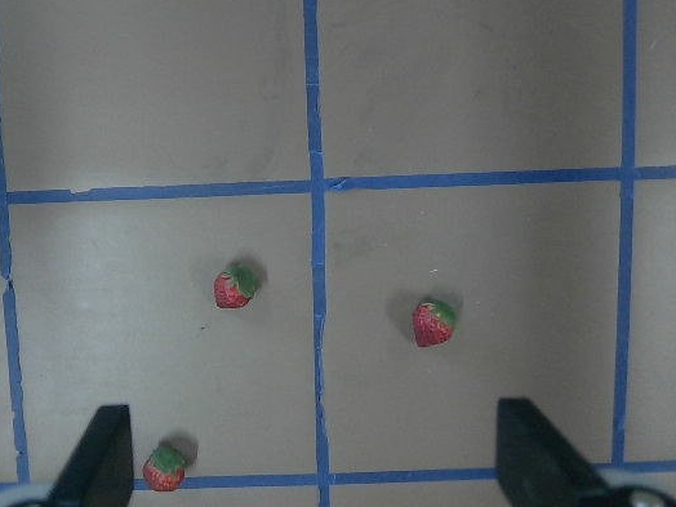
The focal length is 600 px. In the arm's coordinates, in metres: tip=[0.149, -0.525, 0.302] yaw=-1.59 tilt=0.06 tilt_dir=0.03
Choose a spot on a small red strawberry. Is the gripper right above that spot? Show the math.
Small red strawberry: pixel (434, 316)
Going straight down, the gripper lands at: (286, 255)
Offset right in the picture ≈ 0.108 m
Offset up in the picture ≈ -0.044 m
Picture right, in the arm's axes = (cos(yaw), sin(yaw)) = (cos(-1.59), sin(-1.59)) = (-0.019, -1.000)
Picture up, in the arm's axes = (-sin(yaw), cos(yaw)) = (1.000, -0.019)
Move = offset right · picture right + offset up · picture up = 0.108 · (-0.019, -1.000) + (-0.044) · (1.000, -0.019) = (-0.046, -0.107) m
New position = tip + move = (0.149, -0.525) + (-0.046, -0.107) = (0.103, -0.632) m
Length of the move = √((-0.046)² + (-0.107)²) = 0.116 m
Lined up (within 0.02 m)? 0.116 ≥ 0.02, so no
